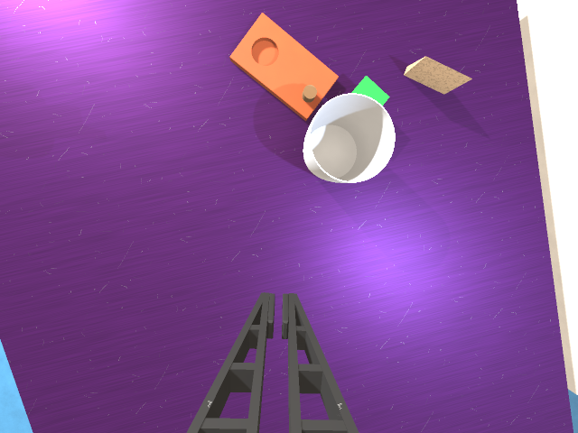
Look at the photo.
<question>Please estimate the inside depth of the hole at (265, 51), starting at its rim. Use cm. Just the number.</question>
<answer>0.7</answer>
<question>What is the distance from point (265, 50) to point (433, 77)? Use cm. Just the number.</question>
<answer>21.0</answer>
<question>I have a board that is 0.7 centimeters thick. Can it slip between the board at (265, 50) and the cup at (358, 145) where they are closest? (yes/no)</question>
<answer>Yes.</answer>
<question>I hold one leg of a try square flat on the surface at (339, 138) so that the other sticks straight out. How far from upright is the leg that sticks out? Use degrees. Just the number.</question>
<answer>0</answer>
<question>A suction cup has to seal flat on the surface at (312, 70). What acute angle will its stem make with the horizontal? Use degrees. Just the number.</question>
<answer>90</answer>
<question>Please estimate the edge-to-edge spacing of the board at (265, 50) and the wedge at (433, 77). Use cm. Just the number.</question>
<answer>8.8</answer>
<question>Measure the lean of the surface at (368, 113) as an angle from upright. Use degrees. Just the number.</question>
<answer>2</answer>
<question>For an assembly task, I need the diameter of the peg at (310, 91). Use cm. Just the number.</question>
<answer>1.6</answer>
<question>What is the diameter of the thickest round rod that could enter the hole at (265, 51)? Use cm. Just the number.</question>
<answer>3.3</answer>
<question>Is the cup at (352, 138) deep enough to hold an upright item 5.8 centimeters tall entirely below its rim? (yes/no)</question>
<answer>Yes.</answer>
